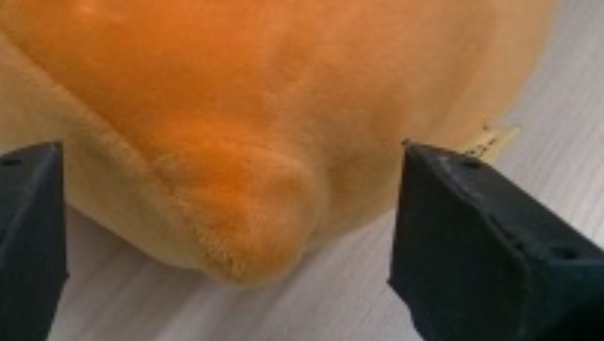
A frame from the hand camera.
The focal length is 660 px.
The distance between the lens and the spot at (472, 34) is 4.1 inches.
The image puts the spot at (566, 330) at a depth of 3.0 inches.
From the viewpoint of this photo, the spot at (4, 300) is 2.6 inches away.
